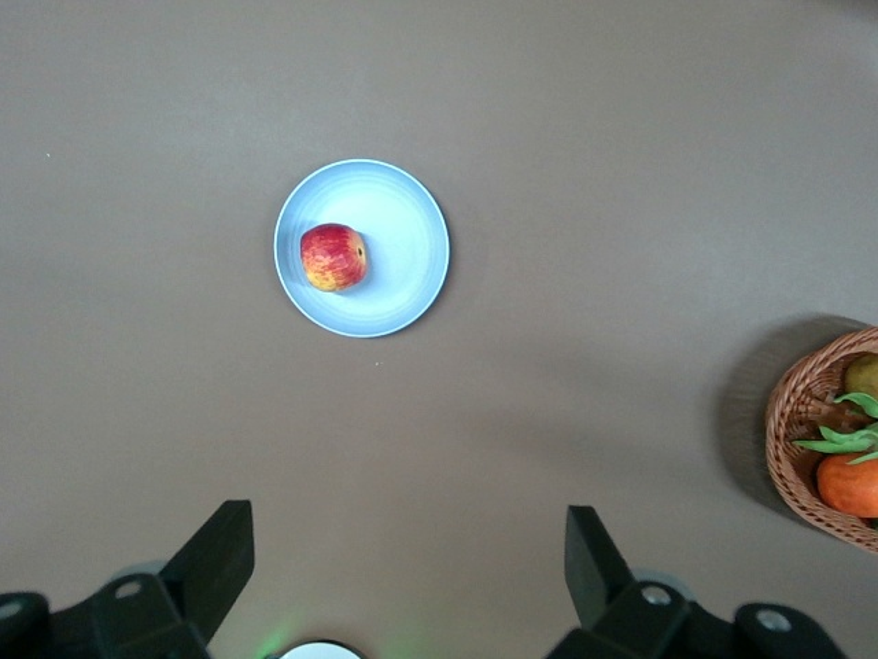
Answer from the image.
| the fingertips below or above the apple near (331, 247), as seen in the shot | below |
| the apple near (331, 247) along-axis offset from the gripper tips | 0.40m |
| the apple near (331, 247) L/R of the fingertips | left |
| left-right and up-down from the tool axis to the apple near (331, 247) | left: 0.11m and up: 0.12m |
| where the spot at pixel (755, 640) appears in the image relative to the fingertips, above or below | below |
